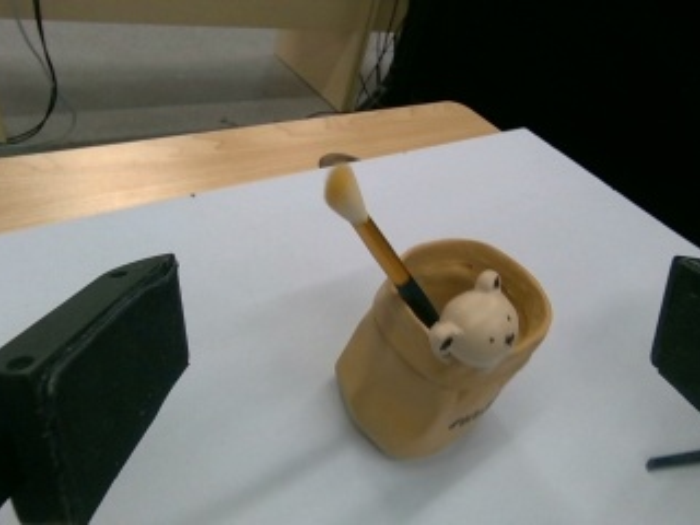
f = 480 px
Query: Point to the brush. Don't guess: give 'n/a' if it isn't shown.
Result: <370, 235>
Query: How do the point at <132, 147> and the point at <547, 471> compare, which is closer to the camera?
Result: the point at <547, 471>
